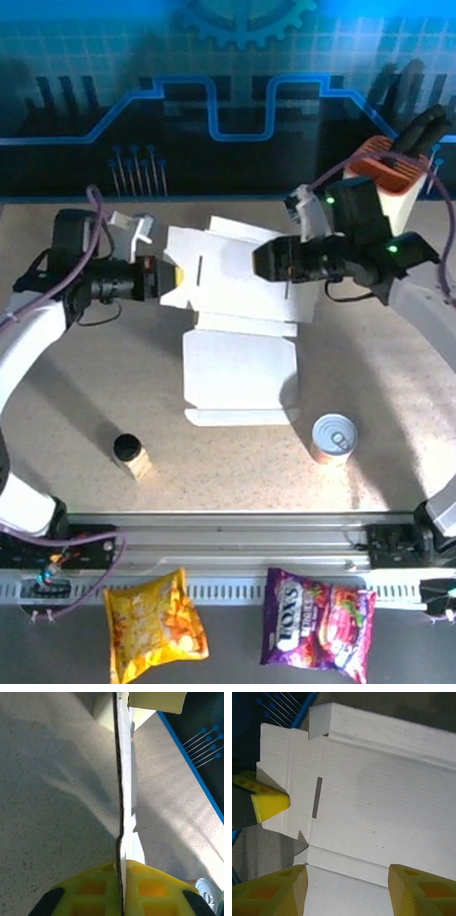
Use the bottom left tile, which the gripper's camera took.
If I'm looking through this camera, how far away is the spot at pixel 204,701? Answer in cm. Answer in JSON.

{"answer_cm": 64.3}

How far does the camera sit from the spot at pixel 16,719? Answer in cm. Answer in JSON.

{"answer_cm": 34.0}

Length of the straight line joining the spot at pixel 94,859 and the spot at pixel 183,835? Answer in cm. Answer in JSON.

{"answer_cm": 29.0}

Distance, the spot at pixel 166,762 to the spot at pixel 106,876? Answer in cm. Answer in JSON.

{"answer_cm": 58.4}

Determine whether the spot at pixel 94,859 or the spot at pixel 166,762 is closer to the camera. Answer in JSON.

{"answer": "spot at pixel 94,859"}

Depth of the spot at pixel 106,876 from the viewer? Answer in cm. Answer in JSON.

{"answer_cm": 7.2}

